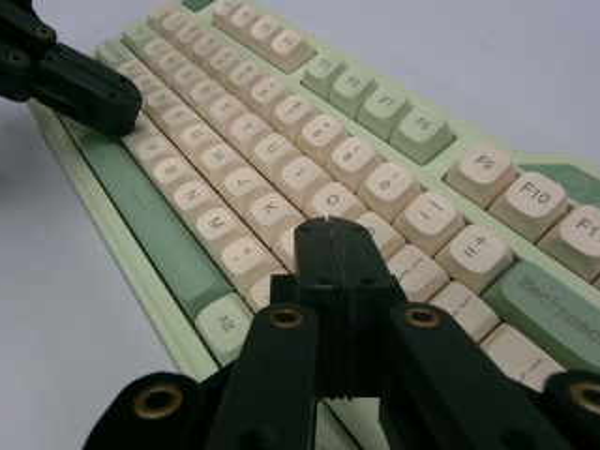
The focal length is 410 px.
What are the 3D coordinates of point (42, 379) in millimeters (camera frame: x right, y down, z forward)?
(-102, 61, 158)

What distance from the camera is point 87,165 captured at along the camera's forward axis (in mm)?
191

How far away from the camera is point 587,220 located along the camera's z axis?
0.12 metres

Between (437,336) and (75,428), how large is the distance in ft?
0.47

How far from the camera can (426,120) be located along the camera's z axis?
0.511 ft

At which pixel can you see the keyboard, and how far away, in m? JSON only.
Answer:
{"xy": [270, 141], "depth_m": 0.172}

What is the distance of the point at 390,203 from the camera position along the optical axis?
143 millimetres

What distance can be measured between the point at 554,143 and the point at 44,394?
0.24 meters

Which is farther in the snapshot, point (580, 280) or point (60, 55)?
point (60, 55)

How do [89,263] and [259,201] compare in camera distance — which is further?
[89,263]

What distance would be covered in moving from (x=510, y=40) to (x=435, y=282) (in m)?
0.18

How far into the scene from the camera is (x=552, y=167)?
146 mm

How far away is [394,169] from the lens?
0.488ft

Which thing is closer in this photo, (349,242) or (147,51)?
(349,242)

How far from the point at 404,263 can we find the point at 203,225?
0.244ft

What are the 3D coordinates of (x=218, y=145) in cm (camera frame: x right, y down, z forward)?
(-3.6, -3.5, 17.7)

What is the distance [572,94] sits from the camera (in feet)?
0.67

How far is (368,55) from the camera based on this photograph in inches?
9.71
